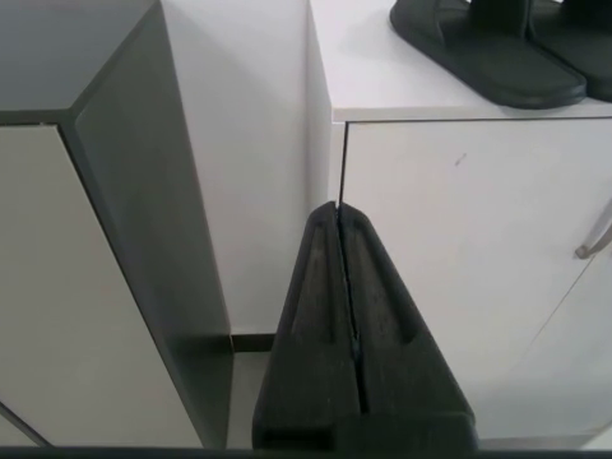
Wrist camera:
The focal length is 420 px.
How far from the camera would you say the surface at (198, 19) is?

roughly 18.1 inches

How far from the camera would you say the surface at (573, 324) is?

roughly 18.2 inches

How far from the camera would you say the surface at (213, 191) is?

roughly 25.1 inches

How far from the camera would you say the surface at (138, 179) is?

roughly 14.6 inches

